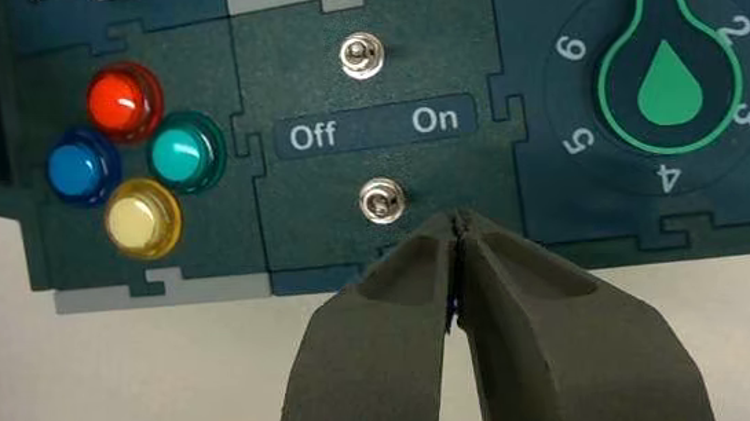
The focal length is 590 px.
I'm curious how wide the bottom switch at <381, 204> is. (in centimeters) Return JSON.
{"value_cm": 1.7}
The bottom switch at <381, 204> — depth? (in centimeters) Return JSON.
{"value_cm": 21.4}
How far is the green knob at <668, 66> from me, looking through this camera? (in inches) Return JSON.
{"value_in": 6.9}
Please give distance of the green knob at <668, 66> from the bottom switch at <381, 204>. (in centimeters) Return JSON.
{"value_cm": 10.7}
